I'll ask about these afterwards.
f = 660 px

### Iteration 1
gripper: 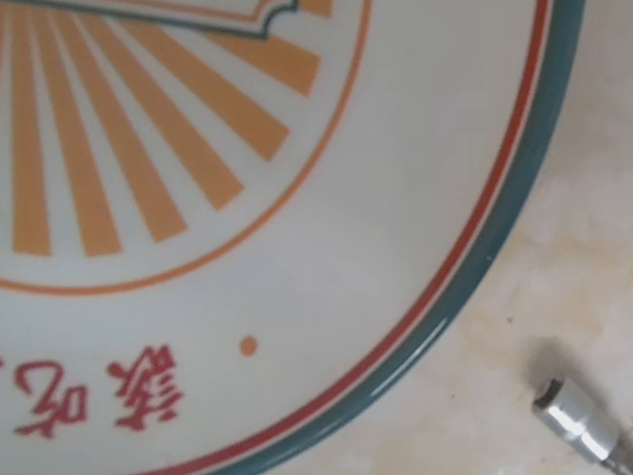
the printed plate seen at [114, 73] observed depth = 0.139m

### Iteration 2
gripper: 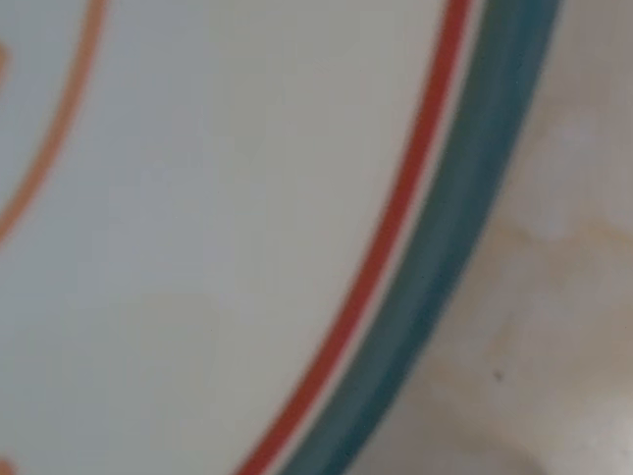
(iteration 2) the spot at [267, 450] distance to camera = 0.065m

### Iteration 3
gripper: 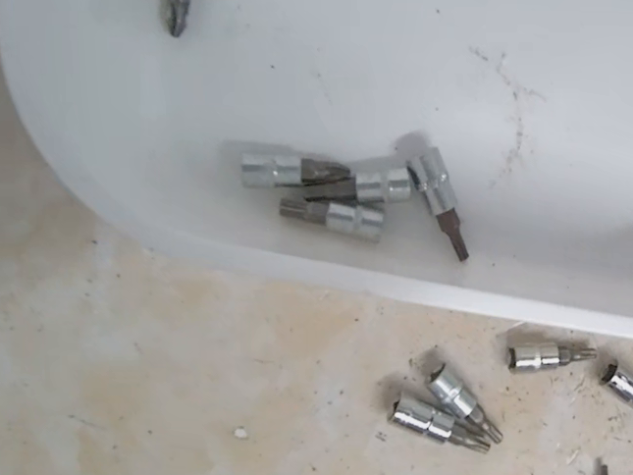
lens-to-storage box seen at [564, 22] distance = 0.226m
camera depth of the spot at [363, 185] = 0.225m

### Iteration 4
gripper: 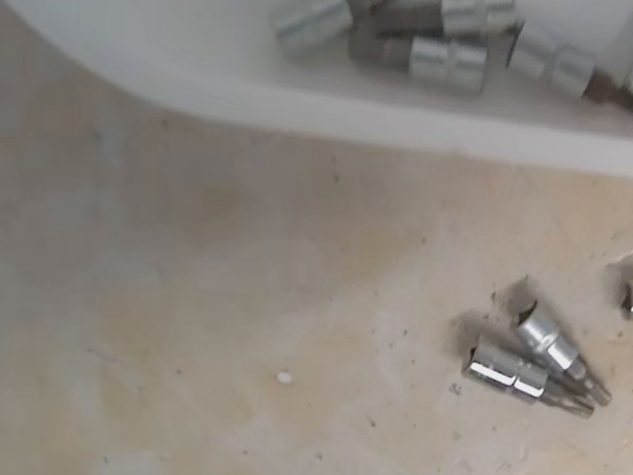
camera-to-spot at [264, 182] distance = 0.175m
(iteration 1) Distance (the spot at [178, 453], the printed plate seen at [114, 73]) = 0.068m
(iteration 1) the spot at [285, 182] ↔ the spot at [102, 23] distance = 0.041m
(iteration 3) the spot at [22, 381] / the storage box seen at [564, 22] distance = 0.206m
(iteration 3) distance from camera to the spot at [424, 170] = 0.223m
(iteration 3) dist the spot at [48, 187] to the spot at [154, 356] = 0.056m
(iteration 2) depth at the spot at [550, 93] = 0.063m
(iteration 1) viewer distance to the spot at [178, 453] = 0.137m
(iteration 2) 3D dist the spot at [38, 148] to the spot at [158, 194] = 0.012m
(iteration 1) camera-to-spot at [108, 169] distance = 0.143m
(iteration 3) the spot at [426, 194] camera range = 0.223m
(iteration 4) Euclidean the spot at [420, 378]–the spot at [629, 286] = 0.060m
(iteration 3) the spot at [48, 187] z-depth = 0.229m
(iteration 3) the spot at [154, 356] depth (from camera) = 0.228m
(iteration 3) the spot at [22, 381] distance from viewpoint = 0.228m
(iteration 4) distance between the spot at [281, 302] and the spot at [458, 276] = 0.046m
